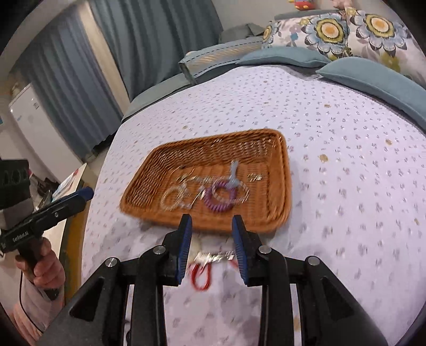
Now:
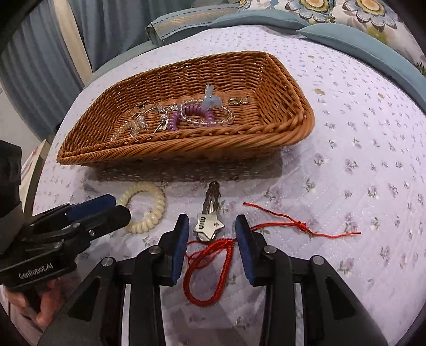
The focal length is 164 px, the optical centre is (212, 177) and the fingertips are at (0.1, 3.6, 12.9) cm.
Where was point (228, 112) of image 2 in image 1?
[245, 191]
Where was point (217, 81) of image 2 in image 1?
[241, 155]
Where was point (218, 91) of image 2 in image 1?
[241, 164]
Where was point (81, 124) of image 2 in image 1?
[136, 181]
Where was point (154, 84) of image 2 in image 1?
[192, 151]
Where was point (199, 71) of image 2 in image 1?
[228, 146]
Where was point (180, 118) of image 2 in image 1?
[212, 195]
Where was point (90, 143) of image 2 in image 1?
[144, 196]
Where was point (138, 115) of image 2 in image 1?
[181, 179]
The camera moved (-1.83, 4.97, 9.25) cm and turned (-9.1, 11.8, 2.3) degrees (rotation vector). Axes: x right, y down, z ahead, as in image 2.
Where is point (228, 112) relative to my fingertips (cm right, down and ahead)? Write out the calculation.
Match in image 1: (245, 191)
Lens distortion: too large to triangulate
Depth by eye ≈ 17.1 cm
Right of the camera ≈ 1.7 cm
Down from the camera ≈ -7.1 cm
Offset = (right, down, depth) - fingertips = (1.7, -7.1, 17.1) - (0.1, 3.6, 12.9) = (1.6, -10.7, 4.2) cm
If I closed now, would that point be between the fingertips? no
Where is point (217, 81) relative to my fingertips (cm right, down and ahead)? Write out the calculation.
Match in image 1: (241, 155)
Lens distortion: too large to triangulate
Depth by eye ≈ 21.5 cm
Right of the camera ≈ 0.8 cm
Down from the camera ≈ -14.3 cm
Offset = (right, down, depth) - fingertips = (0.8, -14.3, 21.5) - (0.1, 3.6, 12.9) = (0.7, -17.9, 8.6) cm
If I closed now, would that point be between the fingertips? no
